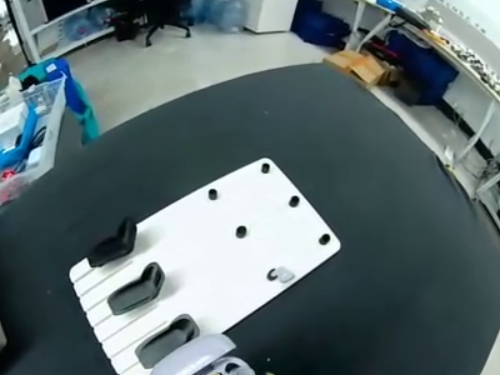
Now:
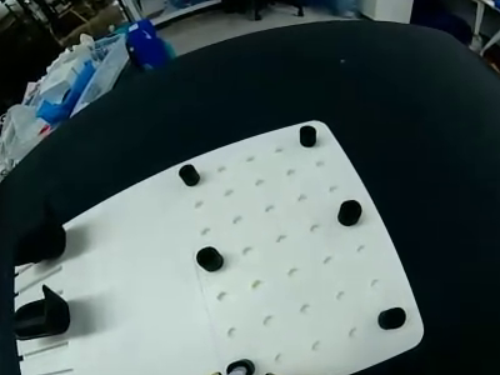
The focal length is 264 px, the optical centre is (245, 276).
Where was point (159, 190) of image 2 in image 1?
[196, 204]
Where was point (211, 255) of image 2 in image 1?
[243, 229]
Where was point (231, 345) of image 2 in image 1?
[263, 268]
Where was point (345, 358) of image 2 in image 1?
[312, 260]
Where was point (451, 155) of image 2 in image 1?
[335, 162]
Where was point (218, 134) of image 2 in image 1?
[212, 169]
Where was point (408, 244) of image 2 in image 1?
[322, 210]
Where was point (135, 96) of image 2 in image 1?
[133, 143]
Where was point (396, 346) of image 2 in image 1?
[331, 251]
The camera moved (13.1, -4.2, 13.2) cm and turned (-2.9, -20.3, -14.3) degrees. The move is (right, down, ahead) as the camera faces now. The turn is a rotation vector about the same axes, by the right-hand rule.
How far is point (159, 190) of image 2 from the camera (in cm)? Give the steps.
In image 1: (196, 204)
Lens distortion: too large to triangulate
Depth ≈ 16.8 cm
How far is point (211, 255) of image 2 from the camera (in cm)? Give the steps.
In image 1: (243, 229)
Lens distortion: small
Corrected for the turn = (243, 229) rotated by (2.9, 20.3, 14.3) degrees = (355, 225)
Disparity in x = 355 − 211 = 144 px
Pixels from centre = 355 − 245 = 110 px
Depth = (focal length × move right − pixels from centre × move ahead) ÷ disparity = (264 × 13.1 − 110 × 13.2) ÷ 144 = (3458.4 − 1452) ÷ 144 = 2006.4 ÷ 144 = 13.9 cm
